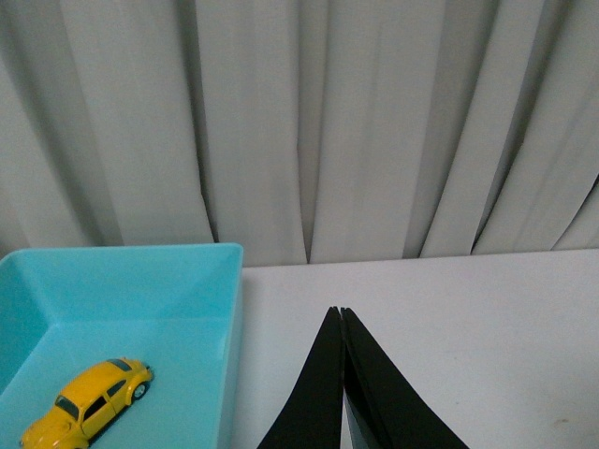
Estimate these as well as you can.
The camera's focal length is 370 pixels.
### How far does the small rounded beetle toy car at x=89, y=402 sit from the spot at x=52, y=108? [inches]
Approx. 12.2 in.

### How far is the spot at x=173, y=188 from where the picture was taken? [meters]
Approx. 0.442 m.

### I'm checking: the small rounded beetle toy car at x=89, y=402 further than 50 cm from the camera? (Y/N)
N.

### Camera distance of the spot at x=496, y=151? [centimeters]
Approx. 45.0 cm.

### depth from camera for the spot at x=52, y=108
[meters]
Approx. 0.408 m.

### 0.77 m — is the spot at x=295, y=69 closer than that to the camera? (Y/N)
Y.

